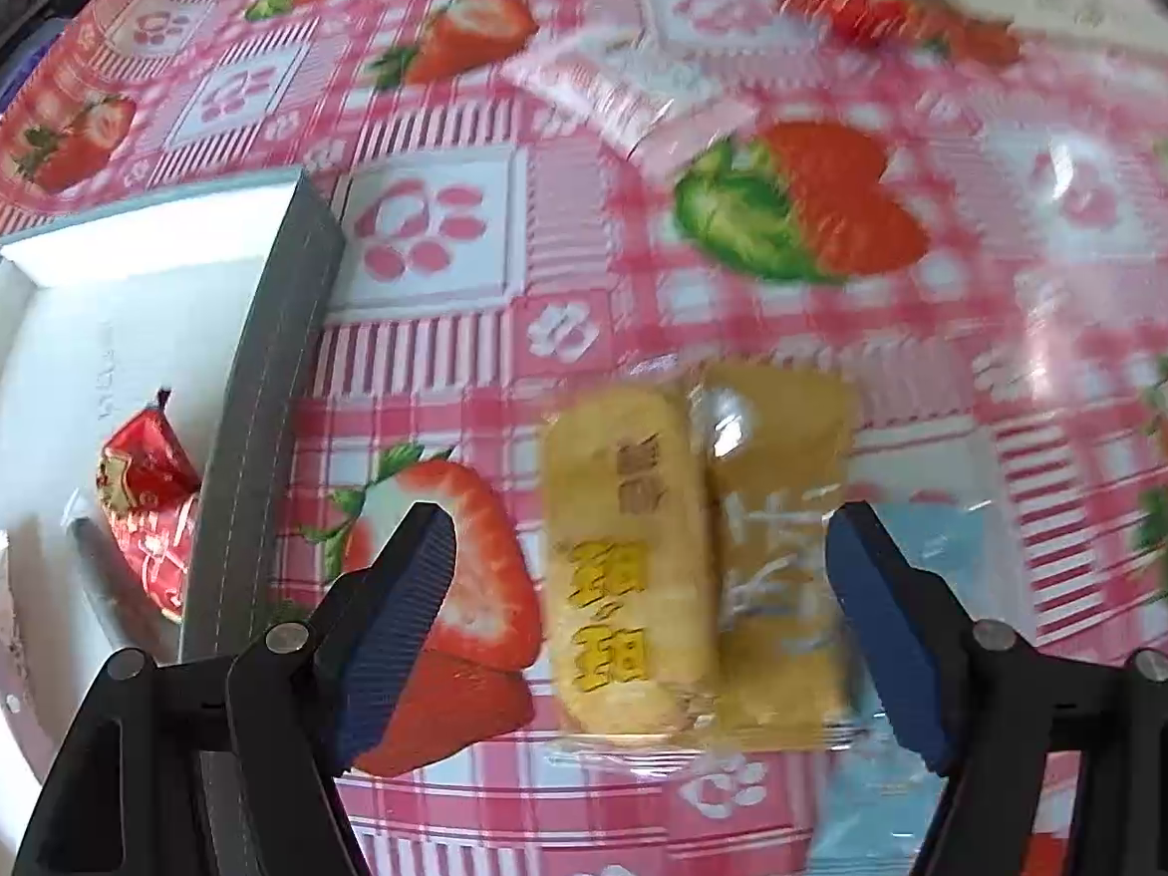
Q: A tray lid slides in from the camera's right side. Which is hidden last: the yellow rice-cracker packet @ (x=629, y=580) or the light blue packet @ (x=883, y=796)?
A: the yellow rice-cracker packet
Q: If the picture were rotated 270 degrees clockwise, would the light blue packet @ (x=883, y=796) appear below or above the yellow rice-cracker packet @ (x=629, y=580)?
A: above
